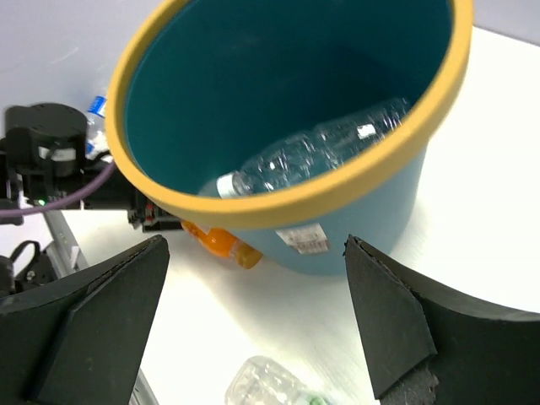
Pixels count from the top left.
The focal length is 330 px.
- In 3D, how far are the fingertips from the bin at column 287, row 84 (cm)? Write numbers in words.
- twenty-seven centimetres
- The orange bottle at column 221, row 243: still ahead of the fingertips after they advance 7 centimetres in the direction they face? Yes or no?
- yes
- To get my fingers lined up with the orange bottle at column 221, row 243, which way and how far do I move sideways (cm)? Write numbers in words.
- left by six centimetres
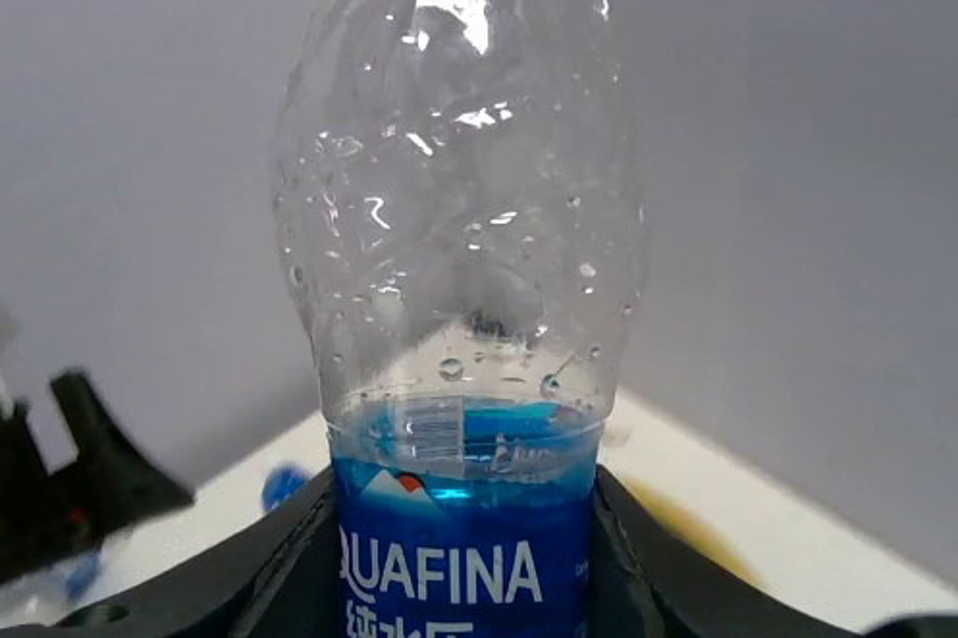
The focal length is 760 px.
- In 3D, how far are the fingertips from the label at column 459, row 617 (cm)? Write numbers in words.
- four centimetres
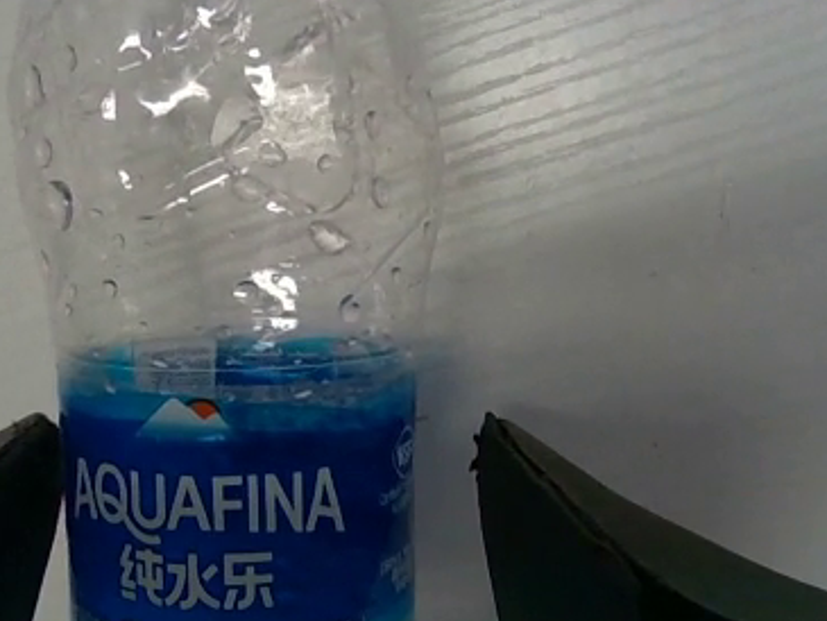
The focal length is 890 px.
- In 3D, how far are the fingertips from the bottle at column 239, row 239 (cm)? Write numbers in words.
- four centimetres
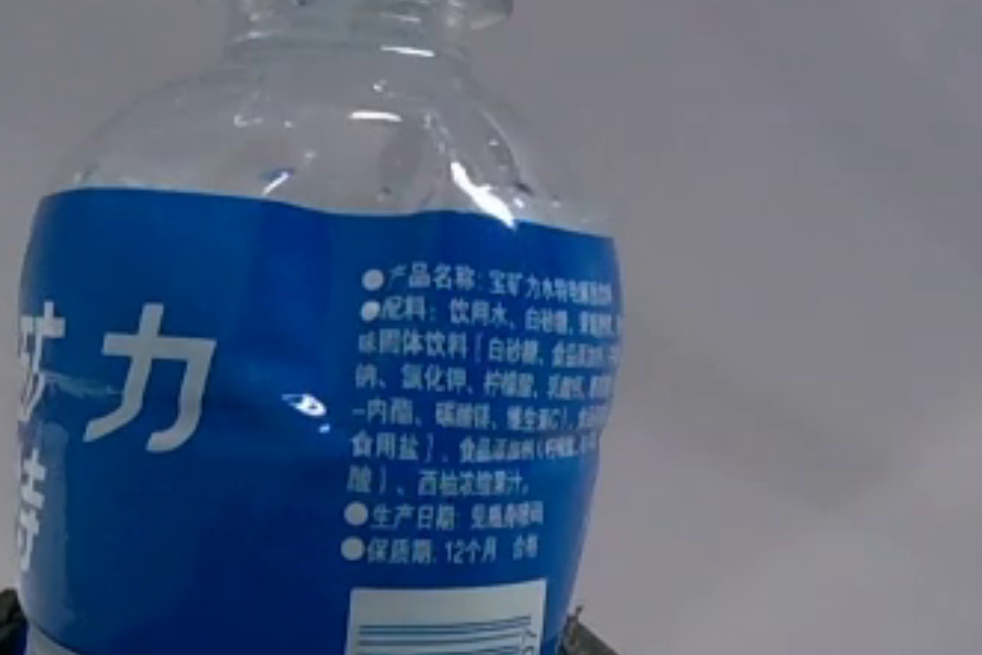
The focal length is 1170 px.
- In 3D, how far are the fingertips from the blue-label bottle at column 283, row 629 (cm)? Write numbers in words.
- five centimetres
